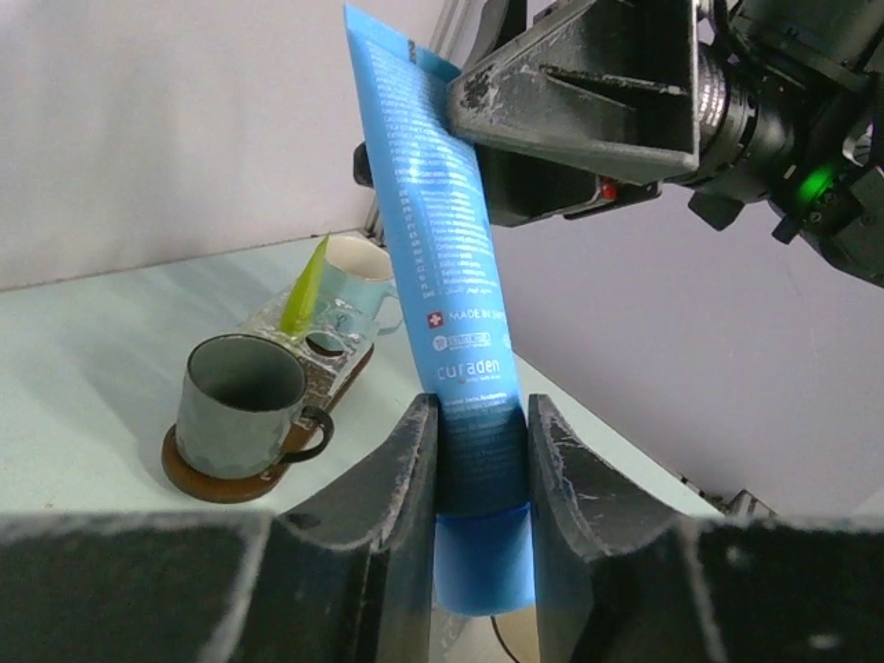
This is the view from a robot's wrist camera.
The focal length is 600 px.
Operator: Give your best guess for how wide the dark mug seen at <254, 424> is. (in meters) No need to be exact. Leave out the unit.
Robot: 0.10
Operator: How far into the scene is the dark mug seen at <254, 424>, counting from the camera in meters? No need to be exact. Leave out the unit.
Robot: 0.44
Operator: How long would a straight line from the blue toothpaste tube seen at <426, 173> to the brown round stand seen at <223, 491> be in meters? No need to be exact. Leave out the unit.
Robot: 0.42
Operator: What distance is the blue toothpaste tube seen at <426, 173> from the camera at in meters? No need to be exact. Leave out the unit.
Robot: 0.14
